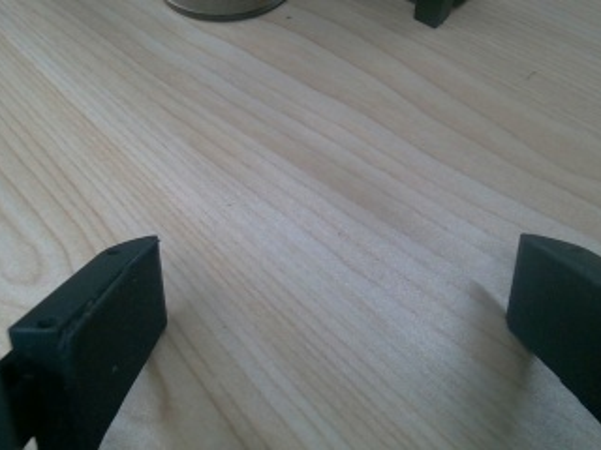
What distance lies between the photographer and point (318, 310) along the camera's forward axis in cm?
9.7

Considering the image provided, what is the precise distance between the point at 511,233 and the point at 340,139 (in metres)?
0.05

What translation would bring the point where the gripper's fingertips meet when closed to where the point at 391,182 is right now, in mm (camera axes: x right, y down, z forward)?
(18, -18, 1)

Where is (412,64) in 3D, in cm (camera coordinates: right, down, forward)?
(3.7, -5.3, 13.5)

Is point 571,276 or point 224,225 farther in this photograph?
point 224,225

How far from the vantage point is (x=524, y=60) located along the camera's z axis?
0.446 ft

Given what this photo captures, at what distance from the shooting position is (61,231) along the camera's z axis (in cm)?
10.6

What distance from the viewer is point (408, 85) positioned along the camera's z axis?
0.428 ft

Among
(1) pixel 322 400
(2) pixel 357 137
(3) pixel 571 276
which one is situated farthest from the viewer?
(2) pixel 357 137

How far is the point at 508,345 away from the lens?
0.09 meters

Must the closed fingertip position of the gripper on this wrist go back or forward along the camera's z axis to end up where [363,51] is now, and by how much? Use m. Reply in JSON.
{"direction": "forward", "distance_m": 0.025}

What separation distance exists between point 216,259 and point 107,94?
0.227 feet

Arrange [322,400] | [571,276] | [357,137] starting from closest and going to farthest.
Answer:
[571,276] → [322,400] → [357,137]

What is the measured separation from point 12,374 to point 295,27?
0.13m

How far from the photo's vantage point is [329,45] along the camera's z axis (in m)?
0.14

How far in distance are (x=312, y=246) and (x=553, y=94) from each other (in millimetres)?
93

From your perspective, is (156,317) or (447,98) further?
(447,98)

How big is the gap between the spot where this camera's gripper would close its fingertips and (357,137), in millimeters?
34

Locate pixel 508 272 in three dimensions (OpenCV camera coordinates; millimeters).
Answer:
(52, 12, 102)

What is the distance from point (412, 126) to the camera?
0.12 meters

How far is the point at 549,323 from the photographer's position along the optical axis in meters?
0.07

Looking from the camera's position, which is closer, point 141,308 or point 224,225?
point 141,308

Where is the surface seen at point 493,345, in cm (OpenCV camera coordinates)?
(4.4, 2.8, 9.4)

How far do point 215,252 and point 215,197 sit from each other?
0.02 m

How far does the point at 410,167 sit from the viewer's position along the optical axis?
0.12 m

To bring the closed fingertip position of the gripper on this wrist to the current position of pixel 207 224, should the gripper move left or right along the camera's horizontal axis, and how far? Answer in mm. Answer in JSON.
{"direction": "left", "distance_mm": 32}

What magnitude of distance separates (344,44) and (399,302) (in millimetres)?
91
